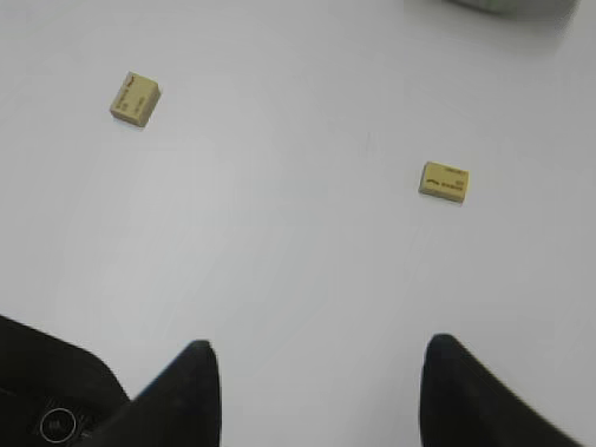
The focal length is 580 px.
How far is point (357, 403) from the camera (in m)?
0.379
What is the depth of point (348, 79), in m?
0.436
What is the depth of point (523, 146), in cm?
44.0
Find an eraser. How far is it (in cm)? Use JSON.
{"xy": [132, 106], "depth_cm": 39.9}
